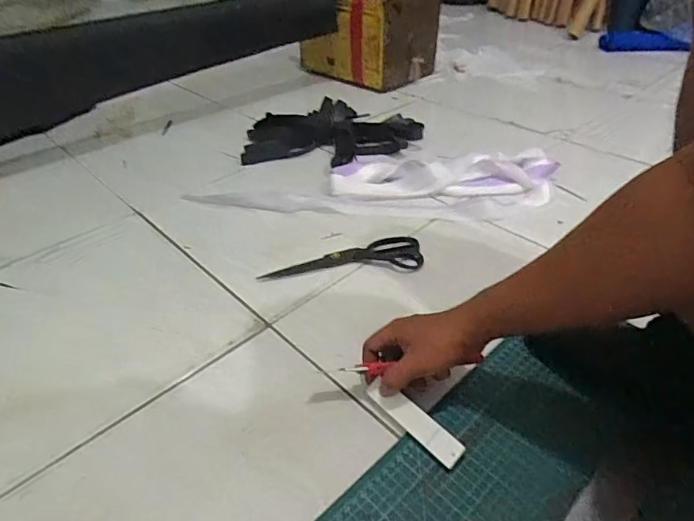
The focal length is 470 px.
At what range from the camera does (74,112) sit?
42.18 inches

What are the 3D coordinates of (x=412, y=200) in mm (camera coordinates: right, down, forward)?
(117, -106, 832)

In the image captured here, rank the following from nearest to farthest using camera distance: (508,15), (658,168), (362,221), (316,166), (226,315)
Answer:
(658,168) < (226,315) < (362,221) < (316,166) < (508,15)

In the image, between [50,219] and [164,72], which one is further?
[164,72]

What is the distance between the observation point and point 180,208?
0.83m

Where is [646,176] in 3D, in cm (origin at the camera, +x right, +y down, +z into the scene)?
(21.9, -6.1, 34.2)

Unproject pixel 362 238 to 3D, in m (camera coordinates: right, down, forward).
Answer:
(0.024, -0.034, 0.738)

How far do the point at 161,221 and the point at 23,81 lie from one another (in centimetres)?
52.1

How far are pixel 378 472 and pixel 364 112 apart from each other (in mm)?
914

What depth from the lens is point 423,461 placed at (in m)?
0.45

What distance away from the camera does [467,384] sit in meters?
0.52

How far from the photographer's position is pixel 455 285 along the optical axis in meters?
0.66

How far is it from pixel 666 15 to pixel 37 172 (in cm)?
197.0

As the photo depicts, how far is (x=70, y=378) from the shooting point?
55.0 cm

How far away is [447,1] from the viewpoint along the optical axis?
2.27m

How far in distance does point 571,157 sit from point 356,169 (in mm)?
442

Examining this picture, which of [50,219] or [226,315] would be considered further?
[50,219]

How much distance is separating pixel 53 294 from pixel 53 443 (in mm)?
250

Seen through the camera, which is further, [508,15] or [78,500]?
[508,15]

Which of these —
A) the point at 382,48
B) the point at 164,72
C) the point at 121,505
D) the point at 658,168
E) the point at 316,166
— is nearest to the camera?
the point at 658,168

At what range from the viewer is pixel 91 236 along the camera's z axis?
779 millimetres

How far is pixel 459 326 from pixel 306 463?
7.91 inches

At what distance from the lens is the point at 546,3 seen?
2040 millimetres
